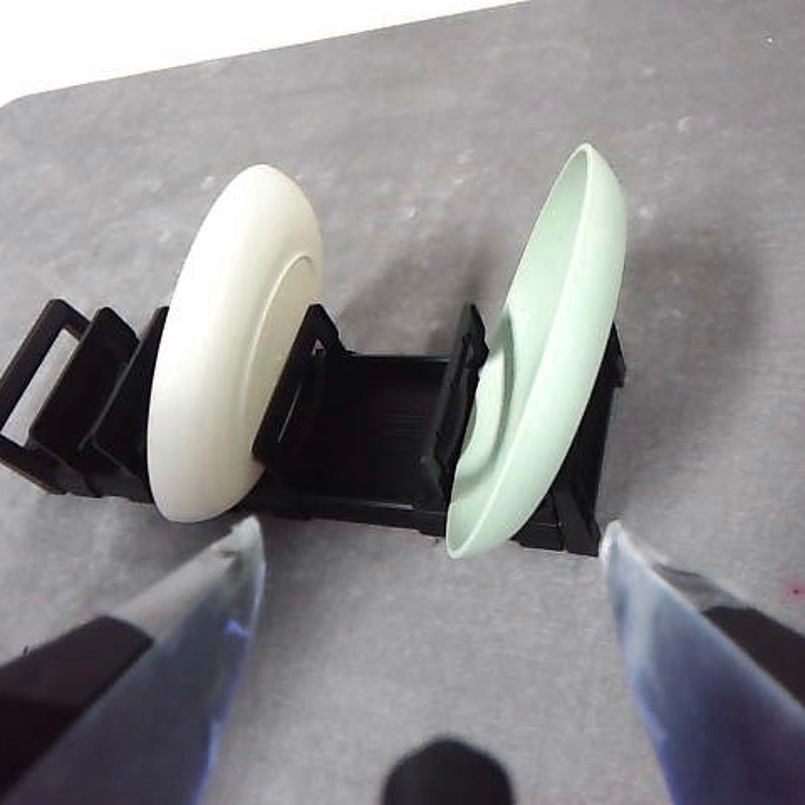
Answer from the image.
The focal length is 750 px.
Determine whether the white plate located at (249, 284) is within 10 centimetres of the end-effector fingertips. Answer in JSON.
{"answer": false}
